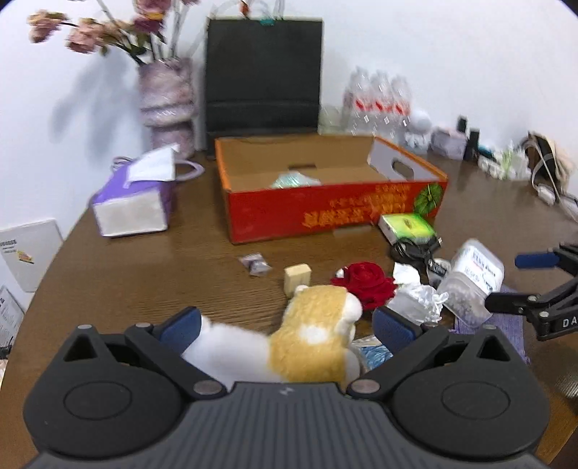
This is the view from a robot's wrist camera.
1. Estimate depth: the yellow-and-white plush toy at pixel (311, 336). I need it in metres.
0.160
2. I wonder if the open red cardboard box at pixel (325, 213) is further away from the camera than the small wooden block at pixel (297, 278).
Yes.
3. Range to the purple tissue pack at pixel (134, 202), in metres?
0.303
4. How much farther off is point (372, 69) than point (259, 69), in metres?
0.124
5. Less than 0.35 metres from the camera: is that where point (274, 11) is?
No.
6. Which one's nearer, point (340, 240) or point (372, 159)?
point (340, 240)
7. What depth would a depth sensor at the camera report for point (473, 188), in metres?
0.526
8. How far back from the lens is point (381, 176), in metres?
0.518
